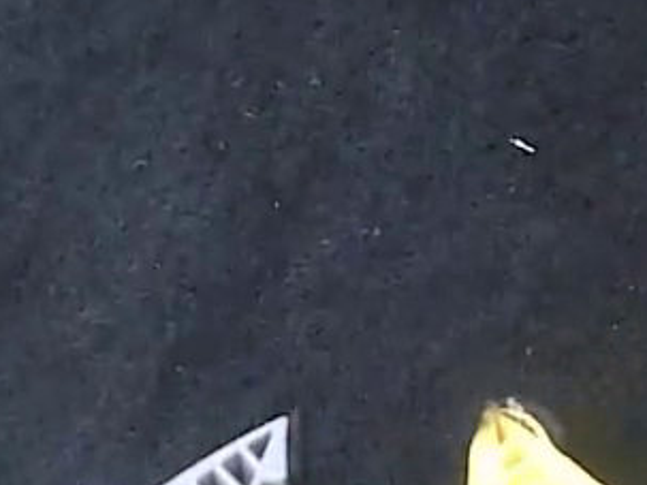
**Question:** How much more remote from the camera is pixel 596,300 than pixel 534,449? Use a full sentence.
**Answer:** The extra depth of pixel 596,300 over pixel 534,449 is 1.2 inches.

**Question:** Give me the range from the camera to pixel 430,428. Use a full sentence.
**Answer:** Pixel 430,428 has a depth from the camera of 5.9 inches.

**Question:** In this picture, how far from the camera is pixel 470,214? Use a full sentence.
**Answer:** Pixel 470,214 has a depth from the camera of 6.4 inches.

